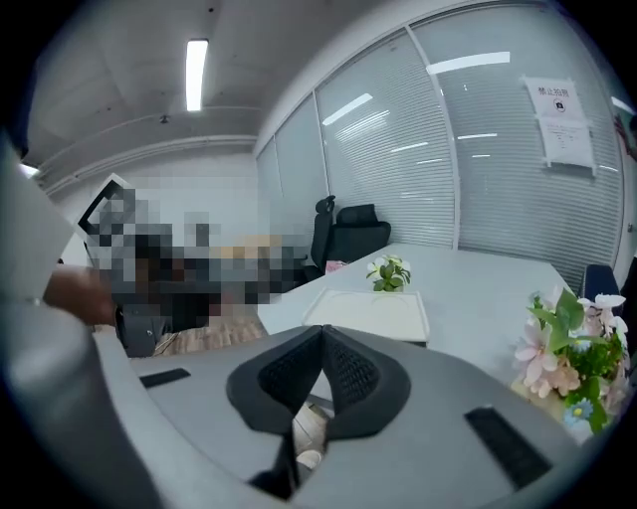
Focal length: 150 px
Between point (321, 314) and point (293, 295), the greater distance from the camera belongs to point (293, 295).
Between point (401, 144) and point (260, 143), the greater distance from the camera belongs to point (260, 143).
Between point (277, 161) and point (393, 193), the greater distance from the camera belongs to point (277, 161).
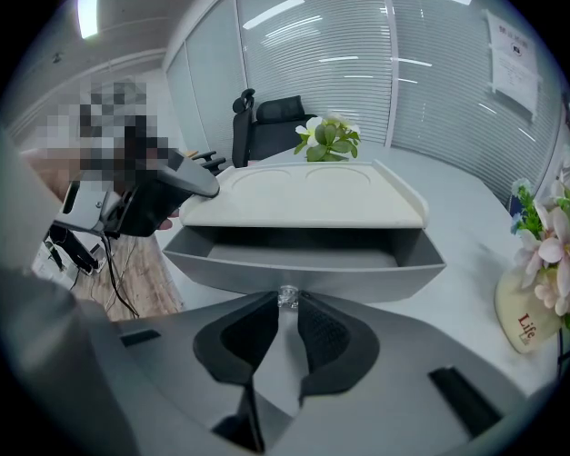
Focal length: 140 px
Between point (404, 148) and point (228, 153), the greater distance from the camera belongs to point (228, 153).
Between point (285, 113) and point (375, 252), the greater distance from the camera belongs to point (285, 113).
Between point (199, 141) and point (239, 182), the greater distance from the camera belongs to point (199, 141).
